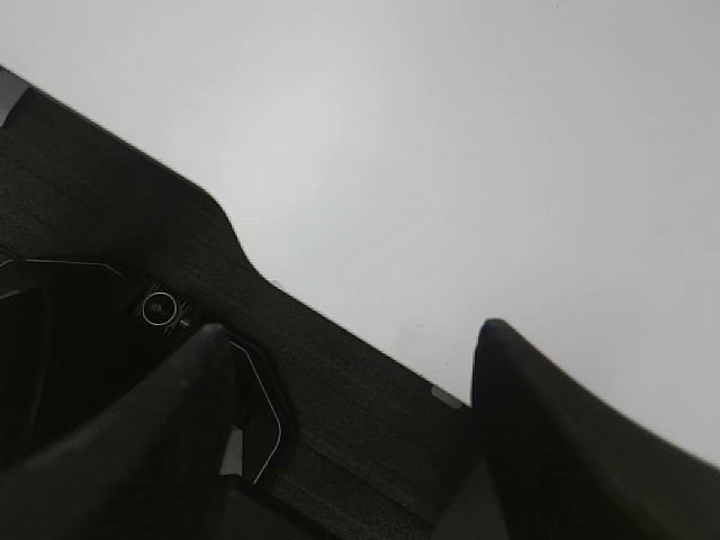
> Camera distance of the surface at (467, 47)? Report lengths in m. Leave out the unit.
0.319
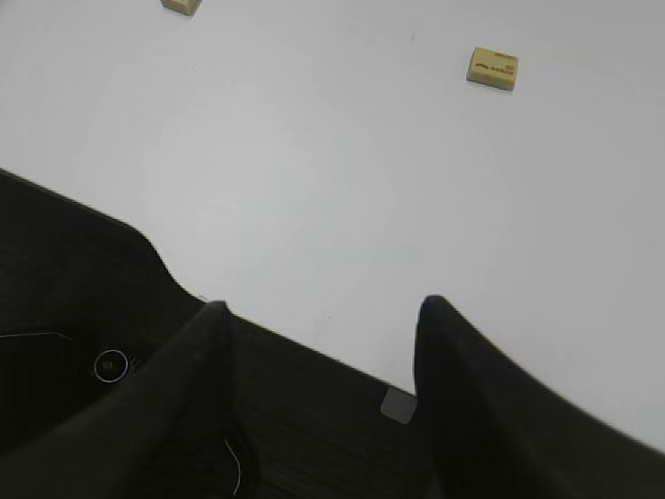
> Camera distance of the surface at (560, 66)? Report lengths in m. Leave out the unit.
0.373
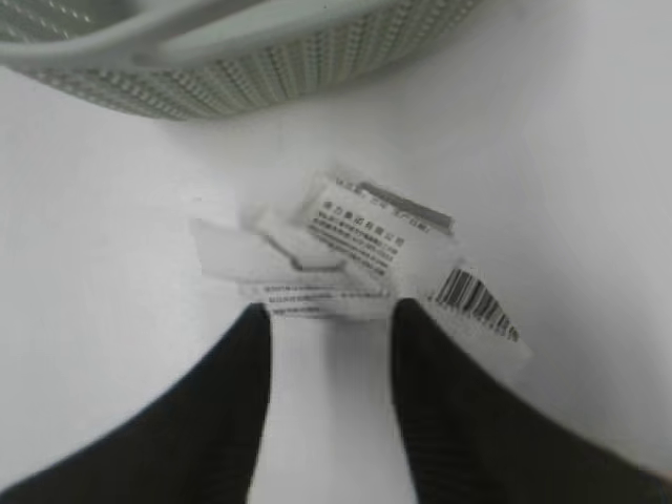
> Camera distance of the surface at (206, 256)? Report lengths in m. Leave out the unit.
0.170
